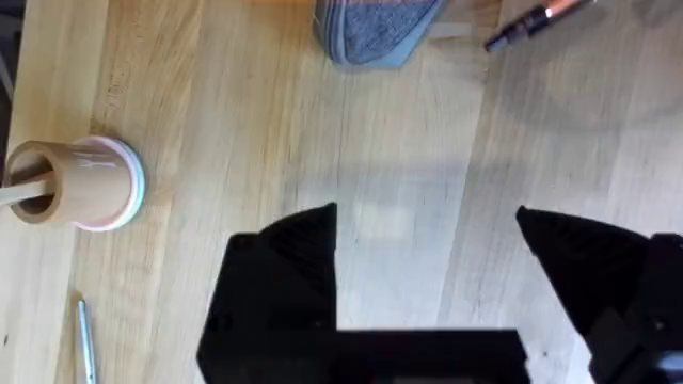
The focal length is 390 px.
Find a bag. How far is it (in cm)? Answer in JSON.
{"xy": [372, 31], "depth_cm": 24.6}
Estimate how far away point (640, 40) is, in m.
0.253
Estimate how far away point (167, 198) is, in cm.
33.1
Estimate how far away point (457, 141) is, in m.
0.279
